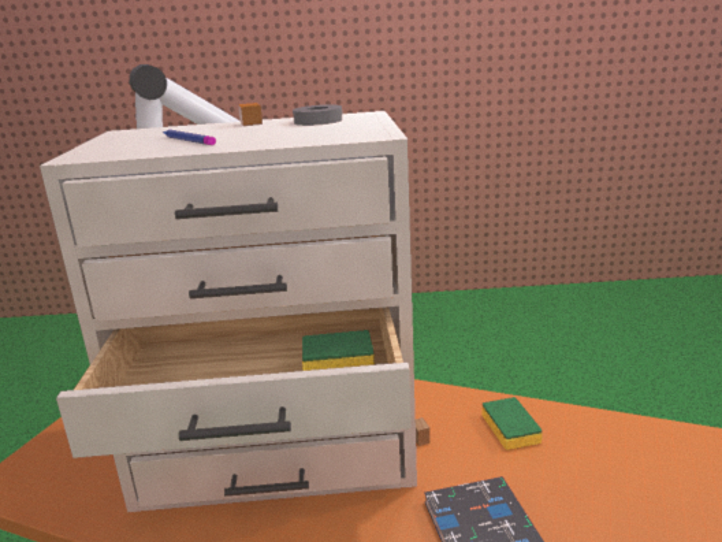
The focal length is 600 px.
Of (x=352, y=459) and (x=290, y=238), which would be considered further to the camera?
(x=352, y=459)

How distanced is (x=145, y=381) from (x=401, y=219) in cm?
39.9

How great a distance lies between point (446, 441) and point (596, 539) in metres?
0.264

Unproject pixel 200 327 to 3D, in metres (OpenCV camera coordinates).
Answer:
(-0.237, 0.084, 0.877)

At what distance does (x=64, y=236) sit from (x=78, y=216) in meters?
0.038

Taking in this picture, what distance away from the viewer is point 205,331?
2.888 ft

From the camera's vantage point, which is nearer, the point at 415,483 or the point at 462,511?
the point at 462,511

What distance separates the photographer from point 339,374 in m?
0.638

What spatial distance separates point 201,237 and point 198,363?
20.6 centimetres

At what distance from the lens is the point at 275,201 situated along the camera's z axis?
2.291 feet

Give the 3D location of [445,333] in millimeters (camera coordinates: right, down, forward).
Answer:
(409, 303, 2923)

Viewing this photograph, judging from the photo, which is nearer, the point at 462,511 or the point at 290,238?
the point at 290,238

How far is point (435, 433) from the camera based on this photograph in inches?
39.37

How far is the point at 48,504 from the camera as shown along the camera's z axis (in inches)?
35.19

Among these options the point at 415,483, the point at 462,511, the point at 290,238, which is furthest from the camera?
the point at 415,483

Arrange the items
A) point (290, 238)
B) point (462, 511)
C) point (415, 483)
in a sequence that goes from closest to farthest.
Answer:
point (290, 238), point (462, 511), point (415, 483)

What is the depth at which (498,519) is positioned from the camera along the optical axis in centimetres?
80.3

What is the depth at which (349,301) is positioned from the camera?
2.520 feet

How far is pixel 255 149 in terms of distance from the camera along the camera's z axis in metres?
0.688

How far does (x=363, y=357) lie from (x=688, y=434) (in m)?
0.577

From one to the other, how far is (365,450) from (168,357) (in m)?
0.307

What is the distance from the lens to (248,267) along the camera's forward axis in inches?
28.63

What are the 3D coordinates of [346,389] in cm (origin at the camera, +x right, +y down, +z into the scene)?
(-1.6, 12.7, 64.6)
